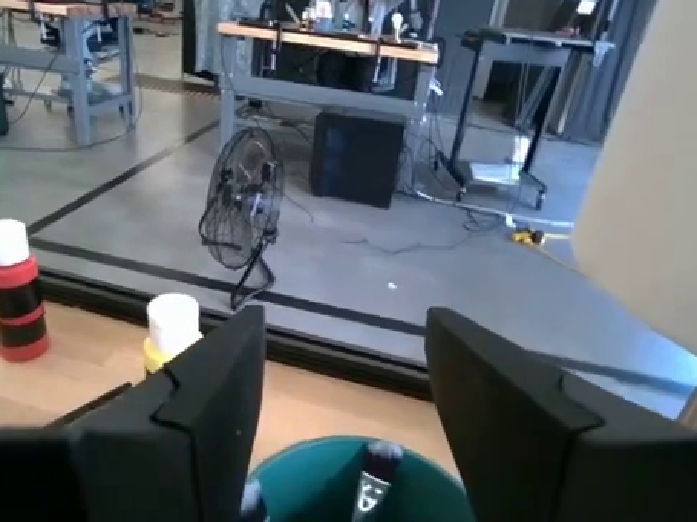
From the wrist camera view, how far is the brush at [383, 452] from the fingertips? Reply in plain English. Straight-line range from the fingertips to the brush at [383, 452]: 83 millimeters.
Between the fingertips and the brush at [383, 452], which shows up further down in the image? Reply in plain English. In the image, the brush at [383, 452] appears further down.
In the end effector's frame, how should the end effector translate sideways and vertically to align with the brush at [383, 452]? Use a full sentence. In the end effector's frame, pointing the fingers straight at the brush at [383, 452] calls for a shift of 17 millimeters to the right and 71 millimeters down.
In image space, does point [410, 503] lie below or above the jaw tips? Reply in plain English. Point [410, 503] appears below the jaw tips in the image.
